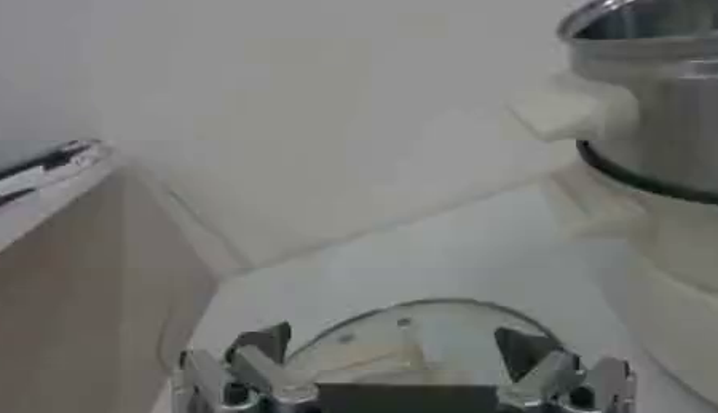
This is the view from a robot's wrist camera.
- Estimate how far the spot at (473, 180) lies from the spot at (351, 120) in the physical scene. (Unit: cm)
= 17.1
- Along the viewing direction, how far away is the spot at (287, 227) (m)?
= 0.709
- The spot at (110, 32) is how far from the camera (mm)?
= 636
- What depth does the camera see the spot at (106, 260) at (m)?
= 0.748
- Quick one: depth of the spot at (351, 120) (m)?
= 0.651
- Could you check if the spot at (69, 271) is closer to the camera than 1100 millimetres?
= yes
